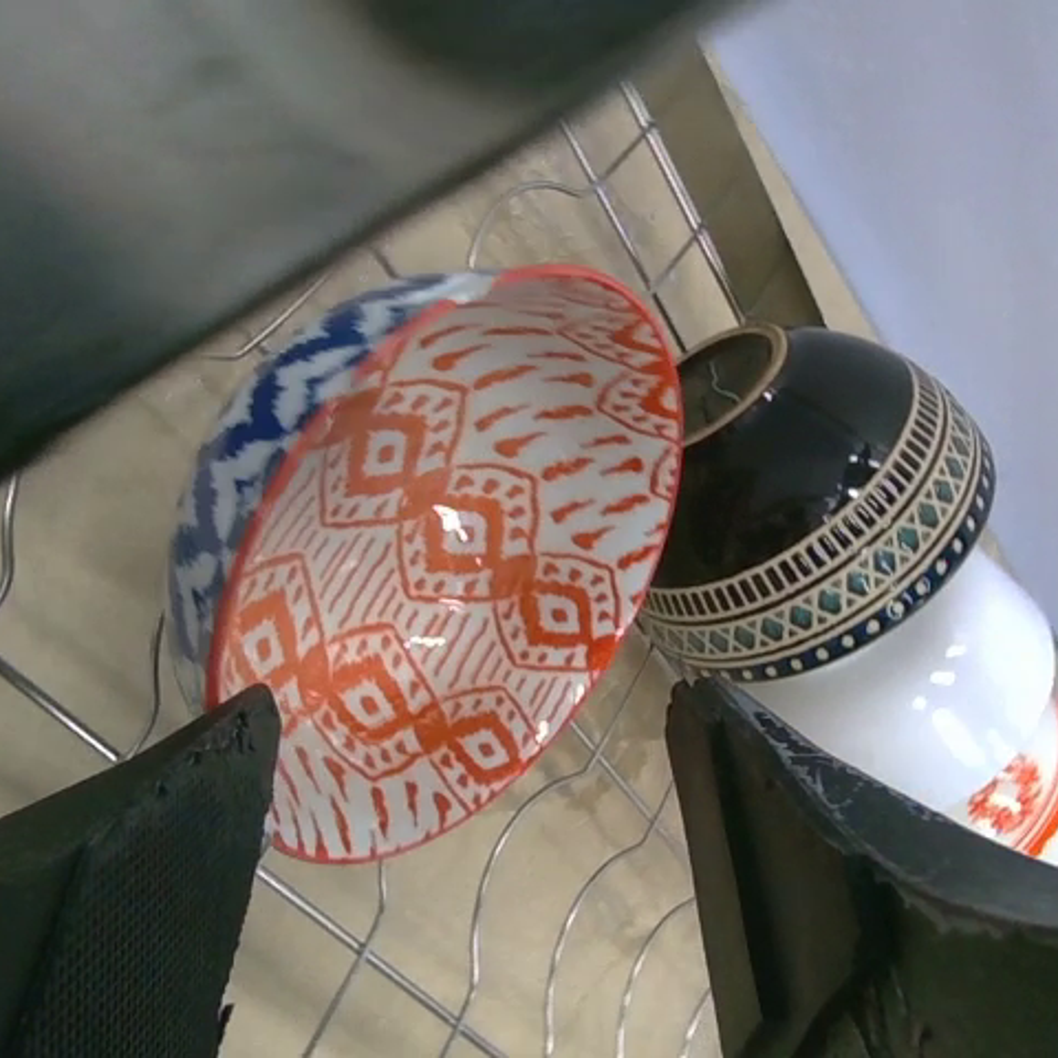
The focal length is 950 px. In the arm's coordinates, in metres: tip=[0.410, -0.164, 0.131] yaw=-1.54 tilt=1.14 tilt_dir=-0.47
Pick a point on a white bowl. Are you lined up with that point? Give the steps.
White bowl: at (926, 706)
Where the gripper would land, going straight down: (147, 669)
Error right in the image ≈ 0.173 m
Error up in the image ≈ -0.011 m
Image right, in the arm's axes = (cos(yaw), sin(yaw)) = (cos(-1.54), sin(-1.54)) = (0.031, -1.000)
Image up, in the arm's axes = (-sin(yaw), cos(yaw)) = (1.000, 0.031)
Move = error right × image right + error up × image up = 0.173 × (0.031, -1.000) + (-0.011) × (1.000, 0.031) = (-0.006, -0.173) m
New position = tip + move = (0.410, -0.164) + (-0.006, -0.173) = (0.404, -0.337) m
Distance to move = √((-0.006)² + (-0.173)²) = 0.173 m
Lined up (within 0.02 m)? 0.173 ≥ 0.02, so no
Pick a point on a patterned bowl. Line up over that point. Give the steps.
Patterned bowl: at (452, 545)
Where the gripper would land, going straight down: (147, 669)
Error right in the image ≈ 0.036 m
Error up in the image ≈ 0.029 m
Image right, in the arm's axes = (cos(yaw), sin(yaw)) = (cos(-1.54), sin(-1.54)) = (0.031, -1.000)
Image up, in the arm's axes = (-sin(yaw), cos(yaw)) = (1.000, 0.031)
Move = error right × image right + error up × image up = 0.036 × (0.031, -1.000) + 0.029 × (1.000, 0.031) = (0.030, -0.035) m
New position = tip + move = (0.410, -0.164) + (0.030, -0.035) = (0.440, -0.199) m
Distance to move = √(0.030² + (-0.035)²) = 0.046 m
Lined up to begin with (within 0.02 m)? 0.046 ≥ 0.02, so no
